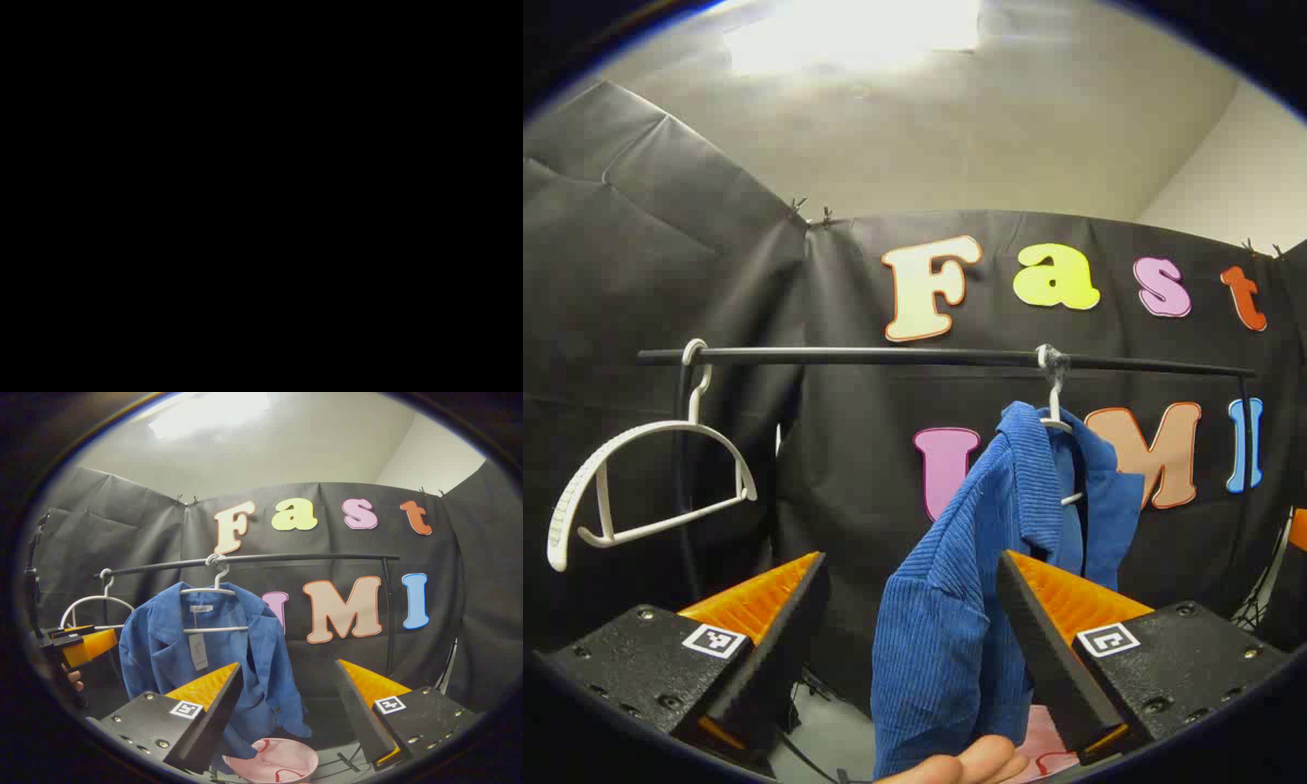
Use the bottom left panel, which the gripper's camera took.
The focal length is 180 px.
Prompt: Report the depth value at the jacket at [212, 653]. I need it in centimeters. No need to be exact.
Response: 35 centimeters.

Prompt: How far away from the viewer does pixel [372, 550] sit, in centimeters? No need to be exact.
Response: 70 centimeters.

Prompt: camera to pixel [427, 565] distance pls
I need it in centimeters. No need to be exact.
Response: 59 centimeters.

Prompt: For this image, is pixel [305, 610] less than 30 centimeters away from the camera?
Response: No.

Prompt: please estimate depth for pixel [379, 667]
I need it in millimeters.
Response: 596 millimeters.

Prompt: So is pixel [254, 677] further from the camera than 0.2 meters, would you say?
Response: Yes.

